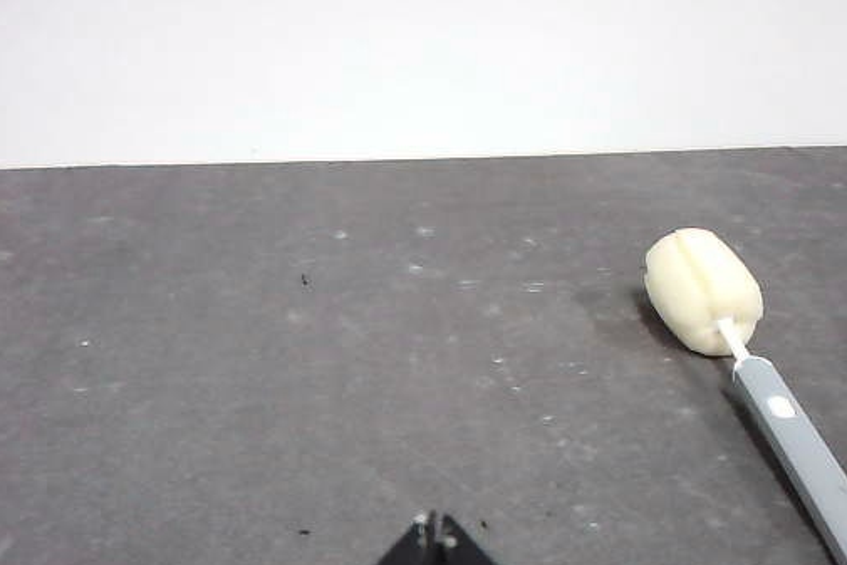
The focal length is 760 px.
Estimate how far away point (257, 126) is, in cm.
70.3
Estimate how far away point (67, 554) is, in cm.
29.1
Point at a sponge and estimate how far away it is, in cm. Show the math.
Location: (700, 285)
Endpoints: (666, 320), (740, 261)
Apparent size = √((740 - 666)² + (320 - 261)²) = 95 px
Real size ≈ 5.1 cm
Distance = focal length × real size / apparent size = 760 × 5.1 / 95 = 40.8 cm
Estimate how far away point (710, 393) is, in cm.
39.7
